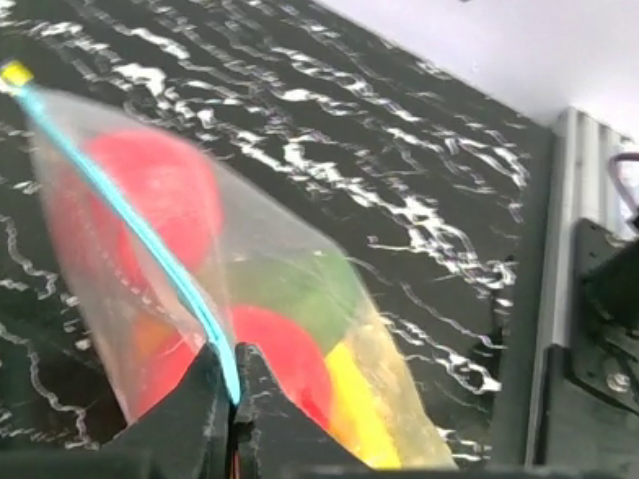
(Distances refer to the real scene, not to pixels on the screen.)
Measure the spot at pixel (33, 426) to the spot at pixel (8, 188), straight line.
Answer: The spot at pixel (33, 426) and the spot at pixel (8, 188) are 17 centimetres apart.
Do you think the spot at pixel (33, 426) or the spot at pixel (110, 49) is closer to the camera?
Answer: Looking at the spot at pixel (33, 426) and the spot at pixel (110, 49), the camera sits closer to the spot at pixel (33, 426).
Say the depth of the spot at pixel (69, 49).
Answer: The spot at pixel (69, 49) is at a depth of 50 centimetres.
Which object has the greater depth, the spot at pixel (620, 336) or the spot at pixel (219, 370)?
Answer: Between the spot at pixel (219, 370) and the spot at pixel (620, 336), the one that lies farther from the camera is the spot at pixel (620, 336).
How much distance separates the camera from the spot at pixel (8, 188)?
Answer: The distance from the camera to the spot at pixel (8, 188) is 39 centimetres.
What's the z-distance of the spot at pixel (460, 43) from the camera?
Answer: From the lens, the spot at pixel (460, 43) is about 77 centimetres away.
Quick check: how far is the spot at pixel (620, 336) from the spot at pixel (460, 43)?
Answer: From the spot at pixel (620, 336) to the spot at pixel (460, 43) it is 39 centimetres.
